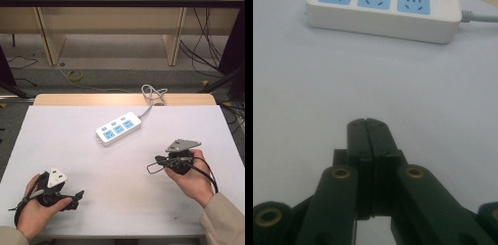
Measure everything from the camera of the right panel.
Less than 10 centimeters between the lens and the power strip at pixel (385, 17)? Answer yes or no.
no
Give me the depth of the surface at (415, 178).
7.2 centimeters
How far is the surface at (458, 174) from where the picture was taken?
18.1 centimeters
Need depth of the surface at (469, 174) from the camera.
18.3 centimeters
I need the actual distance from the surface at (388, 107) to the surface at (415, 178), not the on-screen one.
13.7 centimeters
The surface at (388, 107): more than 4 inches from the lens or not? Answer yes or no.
yes
